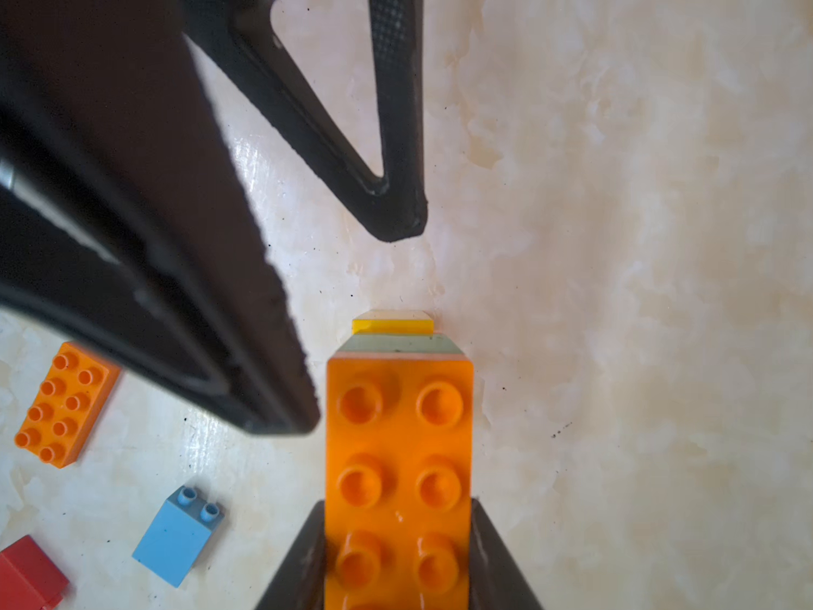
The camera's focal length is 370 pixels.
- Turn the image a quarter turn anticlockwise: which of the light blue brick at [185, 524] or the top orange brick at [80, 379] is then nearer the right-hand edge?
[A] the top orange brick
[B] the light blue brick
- [B] the light blue brick
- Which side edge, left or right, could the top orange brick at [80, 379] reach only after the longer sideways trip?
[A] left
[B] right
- [B] right
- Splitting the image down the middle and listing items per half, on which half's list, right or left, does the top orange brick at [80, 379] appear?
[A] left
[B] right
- [A] left
